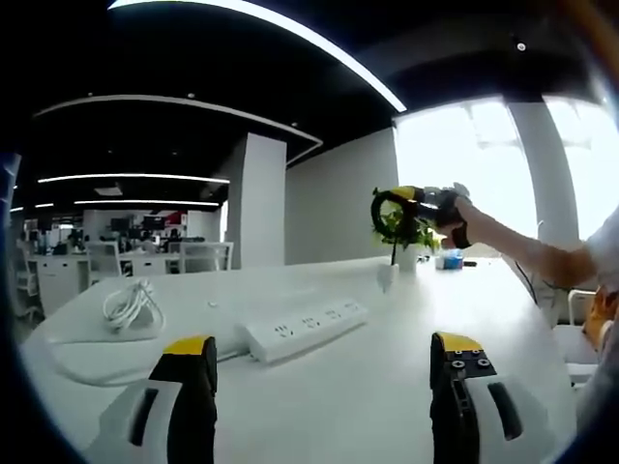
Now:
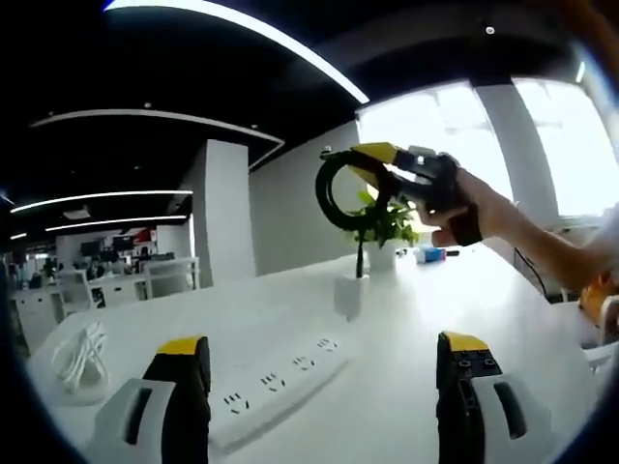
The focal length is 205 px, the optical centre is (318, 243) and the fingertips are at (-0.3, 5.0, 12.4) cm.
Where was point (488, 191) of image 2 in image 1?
[476, 212]
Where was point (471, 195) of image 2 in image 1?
[464, 215]
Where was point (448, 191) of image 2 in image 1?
[449, 213]
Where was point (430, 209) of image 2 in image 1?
[439, 223]
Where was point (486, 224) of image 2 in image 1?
[473, 234]
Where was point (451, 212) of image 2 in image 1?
[452, 226]
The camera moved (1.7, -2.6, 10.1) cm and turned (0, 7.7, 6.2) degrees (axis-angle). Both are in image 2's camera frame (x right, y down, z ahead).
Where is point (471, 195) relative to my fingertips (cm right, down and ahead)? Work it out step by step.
In image 1: (464, 215)
Lens distortion: too large to triangulate
Depth ≈ 18.6 cm
Right of the camera ≈ 17.9 cm
Down from the camera ≈ -5.6 cm
Offset = (right, down, depth) − fingertips = (17.9, -5.6, 18.6) − (-0.3, 5.0, 12.4) = (18.2, -10.6, 6.2) cm
Would closing now pinch that exact spot? no
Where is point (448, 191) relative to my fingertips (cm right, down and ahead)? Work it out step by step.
In image 1: (449, 213)
Lens distortion: too large to triangulate
Depth ≈ 19.9 cm
Right of the camera ≈ 15.1 cm
Down from the camera ≈ -6.1 cm
Offset = (right, down, depth) − fingertips = (15.1, -6.1, 19.9) − (-0.3, 5.0, 12.4) = (15.4, -11.1, 7.5) cm
Would closing now pinch that exact spot? no
